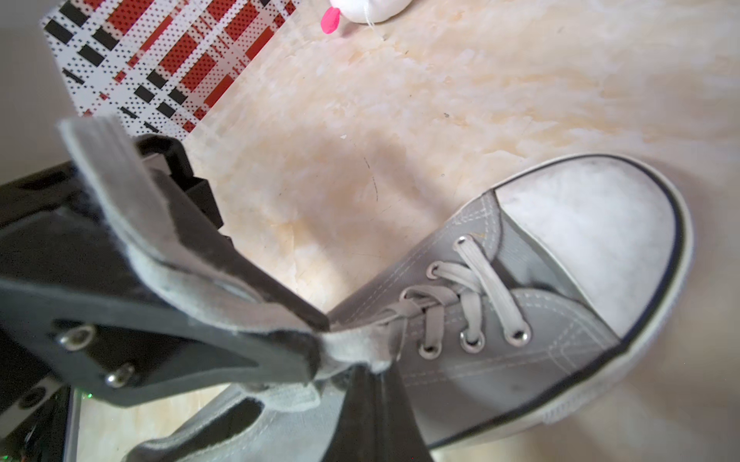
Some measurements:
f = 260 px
the spot at pixel [409, 147] depth: 21 cm.
camera depth of the spot at pixel [291, 334]: 7 cm.
the spot at pixel [300, 307] camera range: 8 cm.
the spot at pixel [280, 428] observed depth: 10 cm.
more distant of the spot at pixel [105, 386] / the spot at pixel [647, 390]: The spot at pixel [647, 390].
distance from camera to the spot at pixel [628, 407]: 10 cm.
spatial distance the spot at pixel [300, 307] to the spot at pixel [628, 407]: 14 cm.
